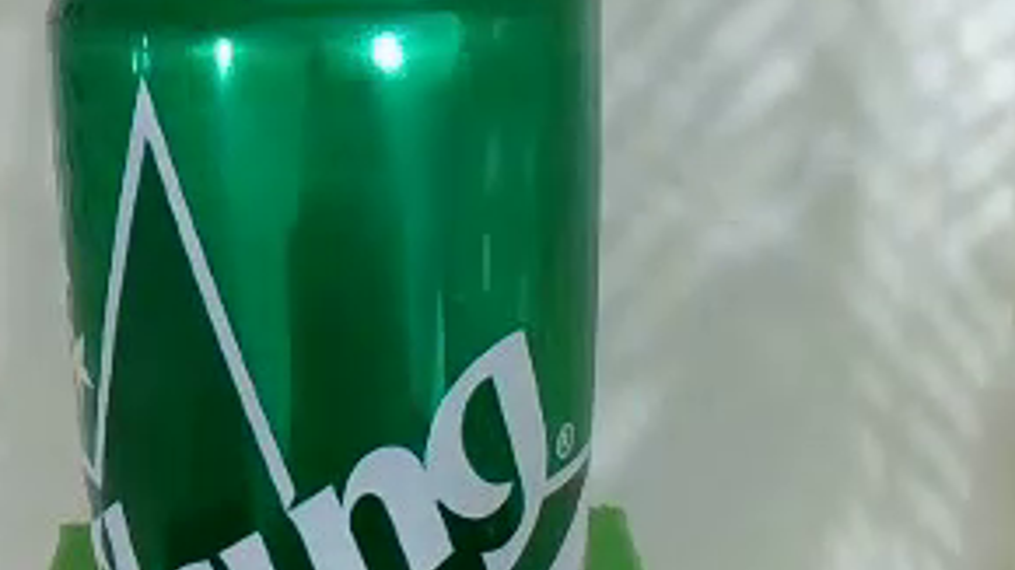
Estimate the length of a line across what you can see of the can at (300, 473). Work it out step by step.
Actual size ≈ 4.6 cm
Endpoints: (88, 480), (585, 465)
Size in the image = √((585 - 88)² + (480 - 465)²) = 497 px
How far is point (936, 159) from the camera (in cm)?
19.9
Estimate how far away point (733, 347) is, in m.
0.207
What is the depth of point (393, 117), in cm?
9.8
